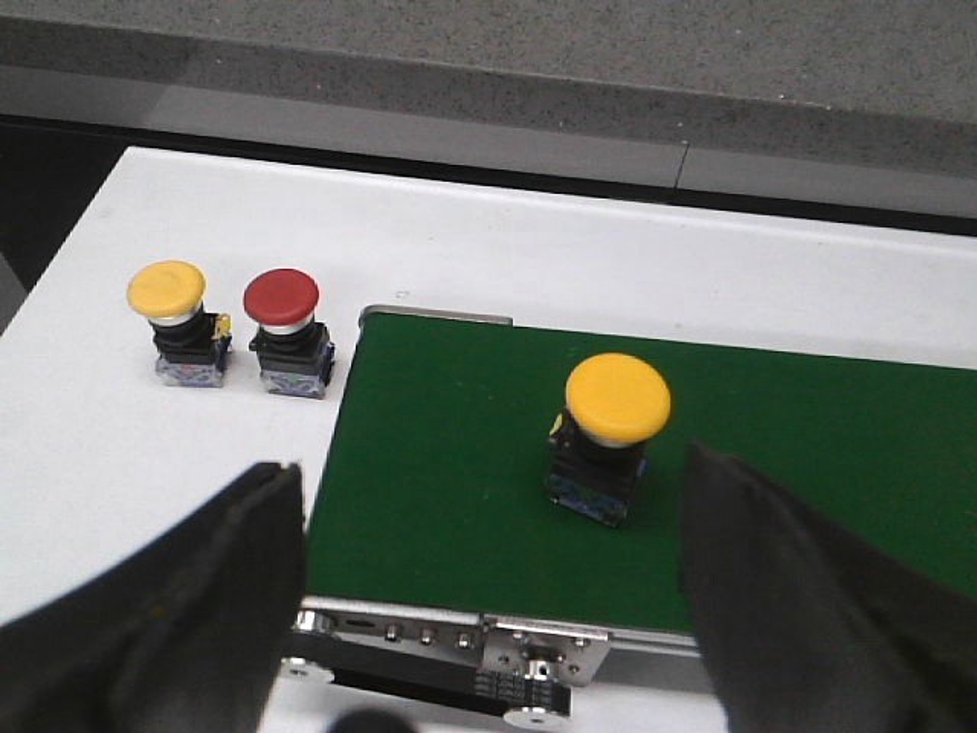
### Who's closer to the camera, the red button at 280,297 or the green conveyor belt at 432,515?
The green conveyor belt

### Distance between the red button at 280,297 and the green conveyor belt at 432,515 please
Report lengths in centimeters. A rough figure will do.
Approx. 14 centimeters

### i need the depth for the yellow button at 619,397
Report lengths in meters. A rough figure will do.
Approx. 0.27 meters

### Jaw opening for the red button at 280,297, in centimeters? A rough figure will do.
Approx. 4 centimeters

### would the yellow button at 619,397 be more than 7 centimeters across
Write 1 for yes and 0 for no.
0

